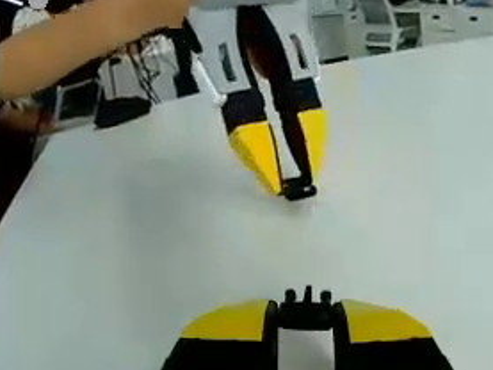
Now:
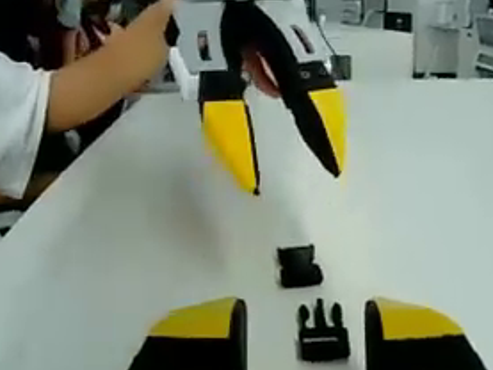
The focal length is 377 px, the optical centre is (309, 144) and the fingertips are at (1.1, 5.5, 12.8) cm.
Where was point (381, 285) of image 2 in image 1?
[349, 283]
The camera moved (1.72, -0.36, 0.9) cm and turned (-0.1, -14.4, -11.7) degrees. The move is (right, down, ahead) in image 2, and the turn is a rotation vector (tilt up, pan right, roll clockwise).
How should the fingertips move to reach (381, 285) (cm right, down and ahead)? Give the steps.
Match in image 1: (349, 283)
Lens distortion: too large to triangulate
Depth by eye ≈ 17.5 cm
Right of the camera ≈ 3.6 cm
Down from the camera ≈ 7.0 cm
Offset = (right, down, depth) − fingertips = (3.6, 7.0, 17.5) − (1.1, 5.5, 12.8) = (2.5, 1.5, 4.7) cm
Between the fingers? no
